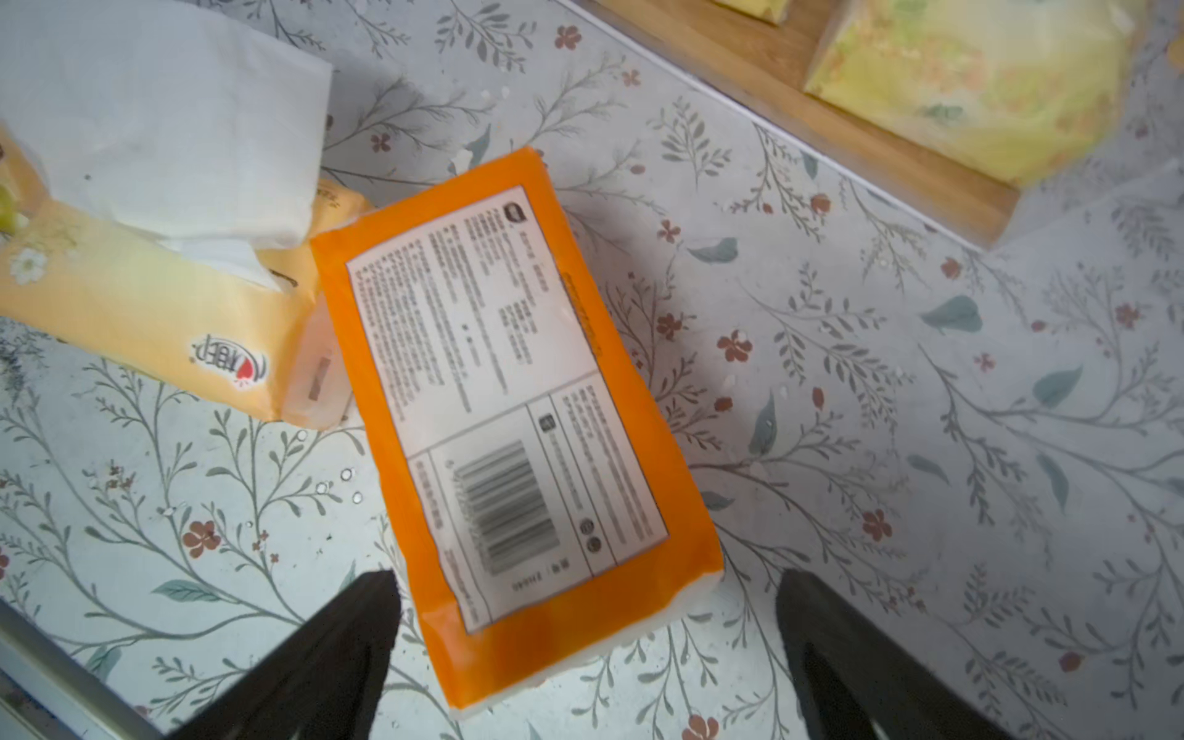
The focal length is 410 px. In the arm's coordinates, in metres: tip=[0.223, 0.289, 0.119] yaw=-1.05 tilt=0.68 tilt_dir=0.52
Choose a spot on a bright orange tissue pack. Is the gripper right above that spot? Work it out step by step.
Bright orange tissue pack: pixel (552, 522)
Where the gripper would land: (588, 565)
Offset right in the picture ≈ -0.011 m
Offset up in the picture ≈ 0.011 m
Picture right, in the arm's axes = (cos(yaw), sin(yaw)) = (cos(-1.05), sin(-1.05)) = (0.498, -0.867)
Picture up, in the arm's axes = (-sin(yaw), cos(yaw)) = (0.867, 0.498)
Move = offset right × picture right + offset up × picture up = -0.011 × (0.498, -0.867) + 0.011 × (0.867, 0.498) = (0.004, 0.015) m
Target = tip + move = (0.223, 0.289) + (0.004, 0.015) = (0.227, 0.304) m
Distance to move = √(0.004² + 0.015²) = 0.016 m
Lined up (within 0.02 m)? 0.016 < 0.02, so yes
